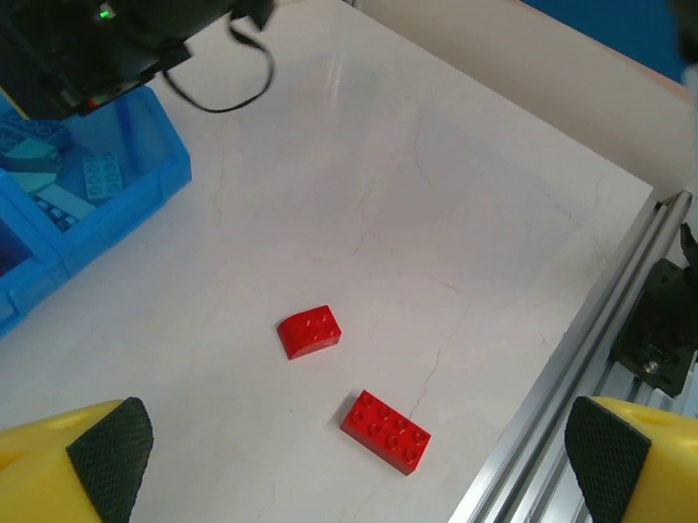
**Question:** Less than 90 cm between the lens and the aluminium rail at column 611, row 327? Yes or no?
**Answer:** yes

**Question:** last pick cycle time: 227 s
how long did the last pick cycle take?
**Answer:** 227 seconds

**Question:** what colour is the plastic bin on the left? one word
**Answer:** Blue

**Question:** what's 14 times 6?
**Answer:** 14 times 6 is 84.

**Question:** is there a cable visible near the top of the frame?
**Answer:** Yes, a dark cable loops down near the top.

**Question:** distance the spot at column 545, row 275 and the aluminium rail at column 611, row 327
(Unit: centimeters) Round it.
**Answer:** approximately 9 cm

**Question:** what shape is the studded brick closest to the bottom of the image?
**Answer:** It's a rectangular block with round studs on top.

